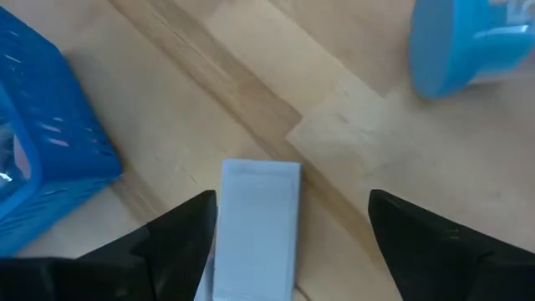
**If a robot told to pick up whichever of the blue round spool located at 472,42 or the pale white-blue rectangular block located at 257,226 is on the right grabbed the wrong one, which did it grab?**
the pale white-blue rectangular block

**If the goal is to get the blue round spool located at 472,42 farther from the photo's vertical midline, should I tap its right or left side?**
left

